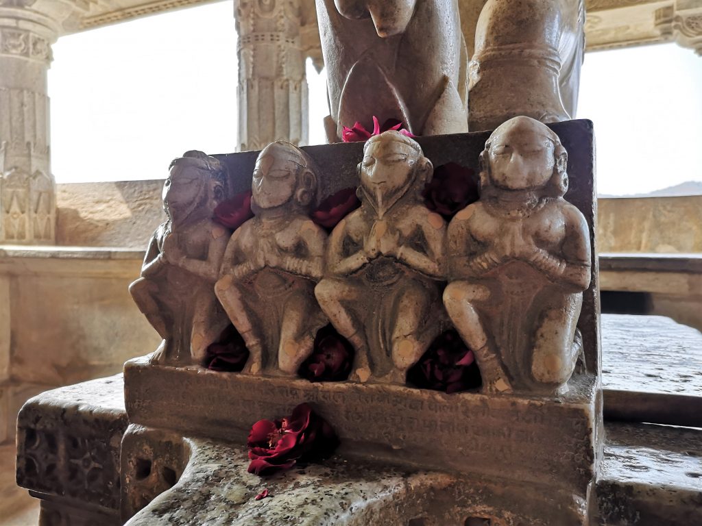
Determine whether the carved figure with beaked face located at 519,264 or the stone ledge located at 387,420 is larger by longest dimension. the stone ledge
How wide is the carved figure with beaked face located at 519,264 where the fingers would close on it? No need to be exact. 4 inches
